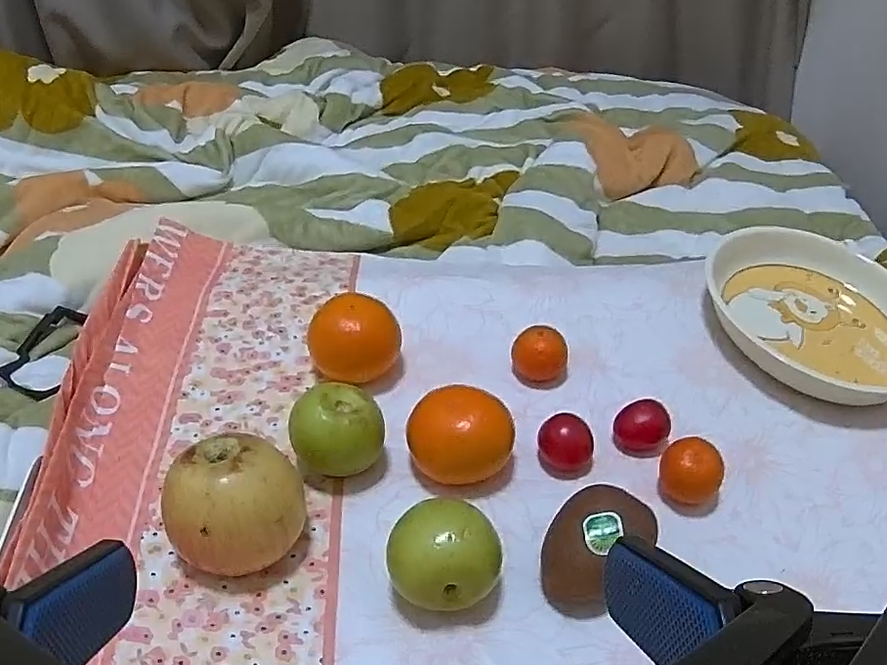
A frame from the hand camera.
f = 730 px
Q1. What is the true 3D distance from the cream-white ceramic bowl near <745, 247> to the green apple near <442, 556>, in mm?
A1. 393 millimeters.

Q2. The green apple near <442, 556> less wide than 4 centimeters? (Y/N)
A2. N.

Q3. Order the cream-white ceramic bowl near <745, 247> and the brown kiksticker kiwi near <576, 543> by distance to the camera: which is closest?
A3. The brown kiksticker kiwi.

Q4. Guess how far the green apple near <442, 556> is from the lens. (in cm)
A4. 32.0 centimeters.

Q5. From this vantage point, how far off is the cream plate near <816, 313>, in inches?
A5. 19.5 inches.

